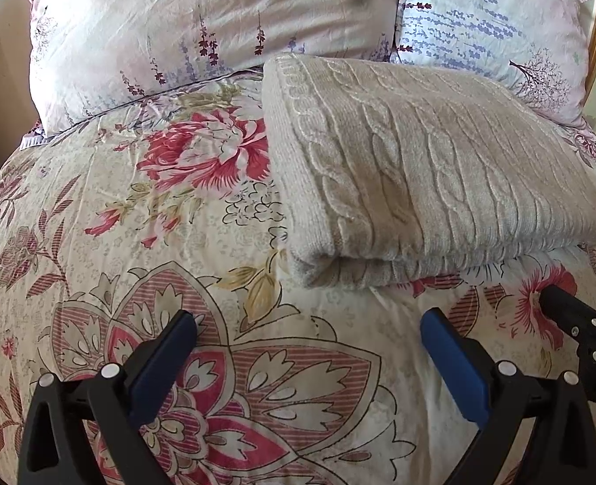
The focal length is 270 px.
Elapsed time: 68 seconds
Operator: Figure out whether pixel x=414, y=413 or pixel x=485, y=156 is nearer the camera. Answer in a sentence.
Robot: It's pixel x=414, y=413.
Operator: Depth to the floral bedspread at x=135, y=224, please. Tell me briefly.
Robot: Maybe 5.8 inches.
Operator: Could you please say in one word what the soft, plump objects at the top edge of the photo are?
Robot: Pillows
Operator: Pixel x=393, y=275 is how far from the camera? Answer in a sentence.
Robot: It's roughly 4.2 inches from the lens.
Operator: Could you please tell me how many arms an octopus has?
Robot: Eight arms
Operator: what is distance of pixel x=492, y=324 to the camera
Tell me briefly.
Robot: Roughly 4.1 inches.
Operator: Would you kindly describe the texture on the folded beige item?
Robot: It has a cable-knit texture with raised, twisted braids running along it.
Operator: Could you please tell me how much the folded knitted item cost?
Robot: I'm sorry, but the price can't be determined from the photo.
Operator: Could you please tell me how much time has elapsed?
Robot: The elapsed time is 68 seconds.
